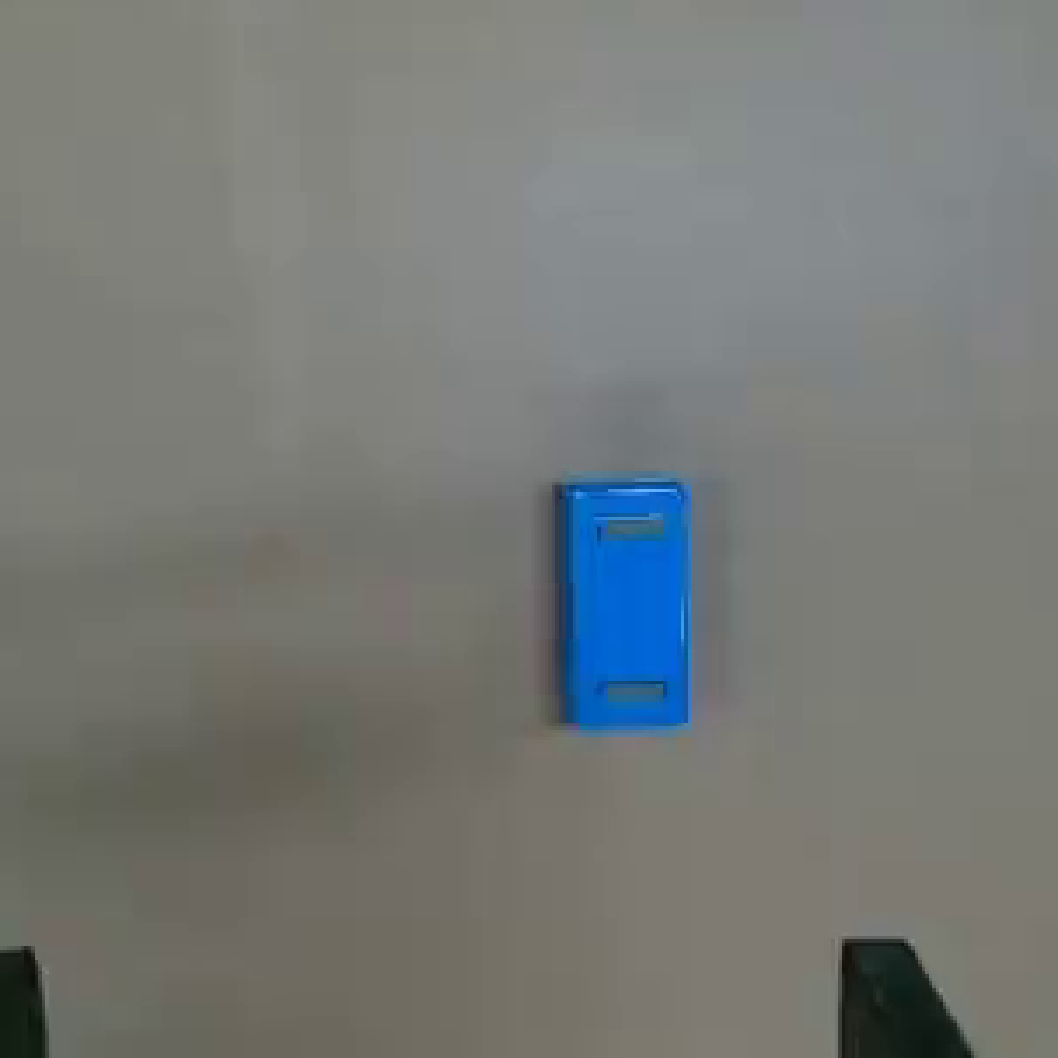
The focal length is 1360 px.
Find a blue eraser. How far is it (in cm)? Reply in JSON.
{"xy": [619, 525], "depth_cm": 58.4}
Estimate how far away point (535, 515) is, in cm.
61.1
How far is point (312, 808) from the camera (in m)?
0.62
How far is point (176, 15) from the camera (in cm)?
58.0
